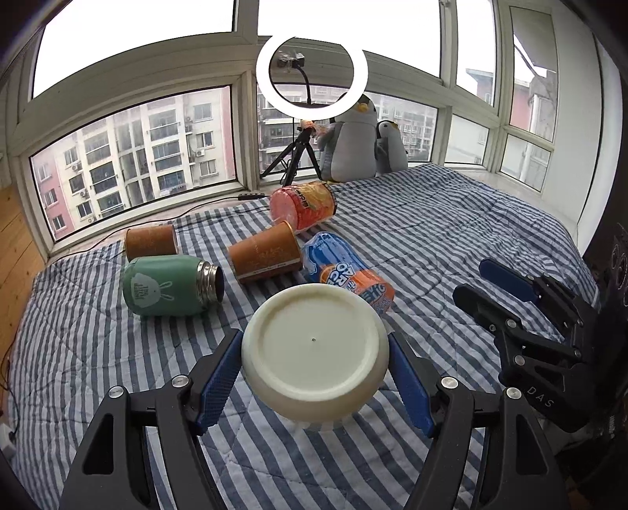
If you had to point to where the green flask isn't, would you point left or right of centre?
right
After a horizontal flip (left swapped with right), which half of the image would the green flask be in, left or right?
right
